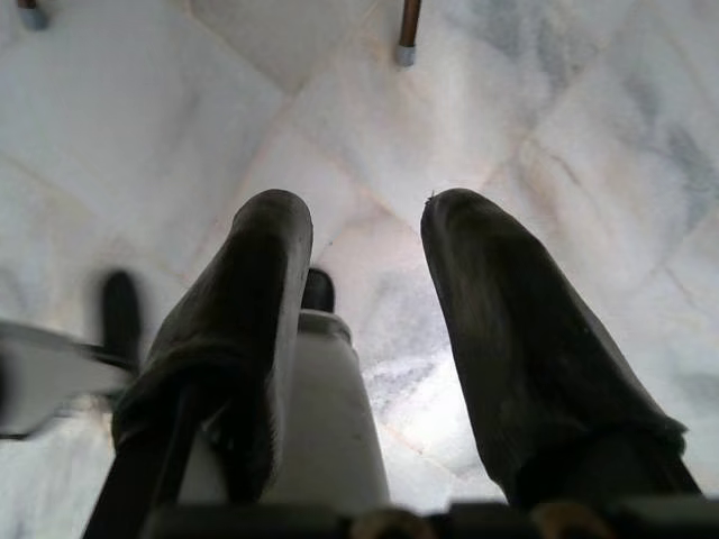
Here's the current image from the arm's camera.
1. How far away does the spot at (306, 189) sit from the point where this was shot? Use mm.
About 623 mm
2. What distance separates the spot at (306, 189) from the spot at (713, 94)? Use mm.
About 602 mm
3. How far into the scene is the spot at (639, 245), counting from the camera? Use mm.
About 665 mm
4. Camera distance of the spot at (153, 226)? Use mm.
About 611 mm
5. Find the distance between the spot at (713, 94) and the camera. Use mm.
About 649 mm
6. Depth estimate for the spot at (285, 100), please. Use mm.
About 608 mm
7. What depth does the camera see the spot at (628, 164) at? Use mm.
About 651 mm
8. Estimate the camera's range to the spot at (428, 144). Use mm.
About 628 mm
